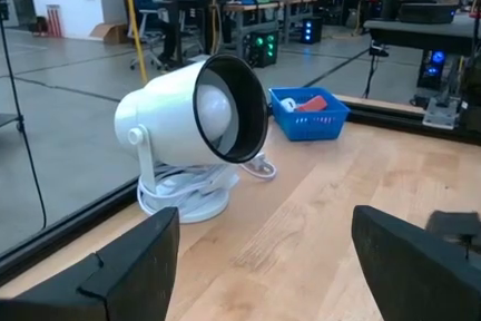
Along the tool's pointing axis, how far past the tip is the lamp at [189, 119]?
21.6 cm.
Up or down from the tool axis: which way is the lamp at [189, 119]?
Down.
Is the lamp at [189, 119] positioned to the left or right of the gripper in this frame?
Left.
